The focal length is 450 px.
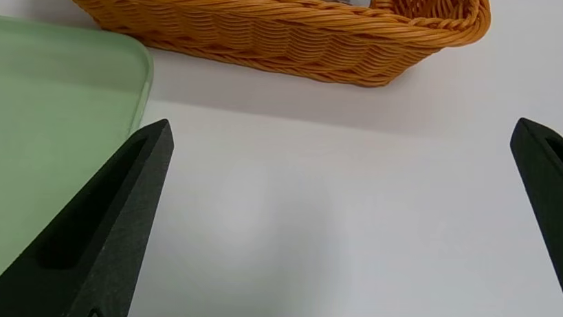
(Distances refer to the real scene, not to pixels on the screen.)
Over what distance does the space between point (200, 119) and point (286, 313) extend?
14.1 centimetres

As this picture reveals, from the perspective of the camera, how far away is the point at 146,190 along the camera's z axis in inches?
4.21

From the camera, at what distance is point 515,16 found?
41.9 cm

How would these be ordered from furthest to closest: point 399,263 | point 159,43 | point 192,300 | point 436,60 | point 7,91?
point 436,60, point 159,43, point 7,91, point 399,263, point 192,300

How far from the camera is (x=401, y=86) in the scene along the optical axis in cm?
35.1

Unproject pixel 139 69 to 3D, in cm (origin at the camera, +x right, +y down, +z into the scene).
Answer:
(-10.1, -6.4, 32.3)

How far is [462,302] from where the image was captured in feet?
0.845

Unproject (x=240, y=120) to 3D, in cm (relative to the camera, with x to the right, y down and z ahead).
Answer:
(-2.8, -2.6, 31.4)

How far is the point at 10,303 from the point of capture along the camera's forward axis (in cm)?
7.0

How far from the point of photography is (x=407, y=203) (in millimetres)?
292

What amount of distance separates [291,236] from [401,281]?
70 mm

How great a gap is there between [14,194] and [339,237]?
0.191 metres

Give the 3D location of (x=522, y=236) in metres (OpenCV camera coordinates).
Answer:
(0.159, 0.051, 0.288)

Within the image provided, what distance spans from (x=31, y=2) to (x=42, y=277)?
344 mm

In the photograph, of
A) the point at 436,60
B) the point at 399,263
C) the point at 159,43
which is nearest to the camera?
the point at 399,263

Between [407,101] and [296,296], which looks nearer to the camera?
[296,296]

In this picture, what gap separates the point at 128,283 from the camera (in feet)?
0.311

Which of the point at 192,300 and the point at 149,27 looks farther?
the point at 149,27

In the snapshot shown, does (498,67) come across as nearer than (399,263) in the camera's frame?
No

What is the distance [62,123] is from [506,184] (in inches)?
11.96

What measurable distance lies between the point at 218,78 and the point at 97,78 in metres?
0.083

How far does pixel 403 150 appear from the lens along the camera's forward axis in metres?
0.317

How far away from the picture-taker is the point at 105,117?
29.9 cm
